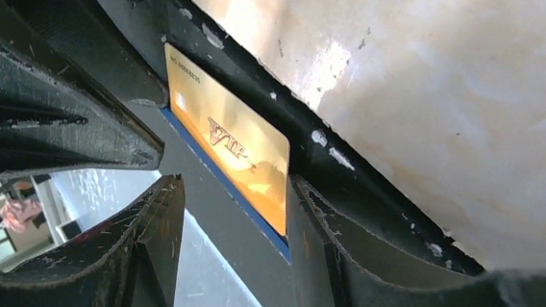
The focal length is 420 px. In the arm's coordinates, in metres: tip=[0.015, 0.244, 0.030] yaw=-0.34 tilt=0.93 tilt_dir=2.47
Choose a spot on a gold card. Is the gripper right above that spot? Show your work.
Gold card: pixel (246, 146)
Going straight down, the gripper lands at: (268, 161)
Offset right in the image: about -0.012 m
Offset up in the image: about -0.001 m
Image right, in the arm's axes = (cos(yaw), sin(yaw)) = (cos(-0.34), sin(-0.34)) = (0.943, -0.333)
Image up, in the arm's axes = (-sin(yaw), cos(yaw)) = (0.333, 0.943)
Move = offset right * image right + offset up * image up = -0.012 * (0.943, -0.333) + (-0.001) * (0.333, 0.943) = (-0.012, 0.003) m
Target = tip + move = (0.015, 0.244) + (-0.012, 0.003) = (0.003, 0.247) m
Distance to move = sqrt((-0.012)^2 + 0.003^2) = 0.012 m
Lined up (within 0.02 m)? 0.012 < 0.02, so yes
